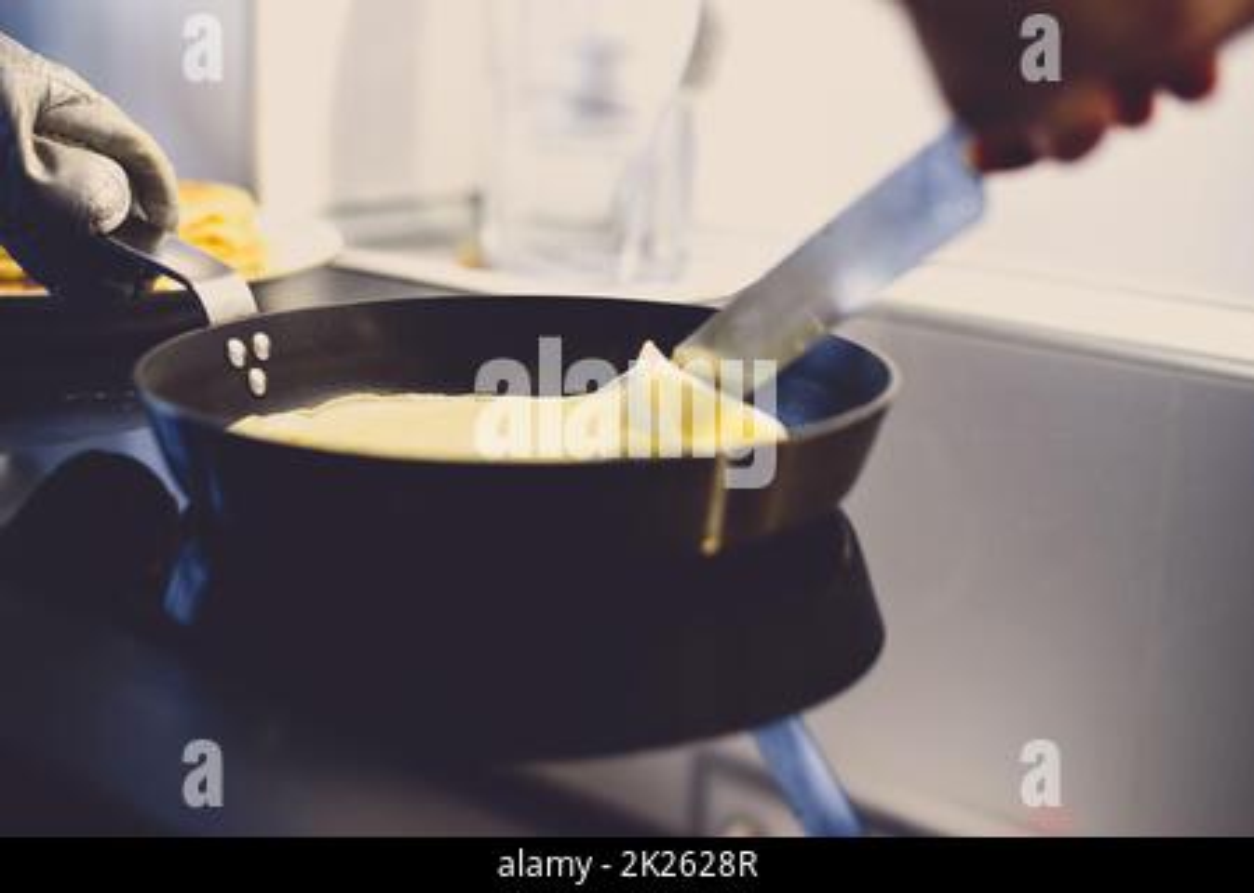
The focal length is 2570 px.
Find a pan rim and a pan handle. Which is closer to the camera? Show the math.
Pan rim: at (467, 461), depth ≈ 85.0 cm
Pan handle: at (185, 269), depth ≈ 119.1 cm
Depths: 85.0 < 119.1
Answer: pan rim
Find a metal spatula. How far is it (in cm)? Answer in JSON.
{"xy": [847, 260], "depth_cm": 96.3}
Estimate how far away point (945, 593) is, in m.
0.984
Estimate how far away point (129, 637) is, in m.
0.907
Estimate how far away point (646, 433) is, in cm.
97.3
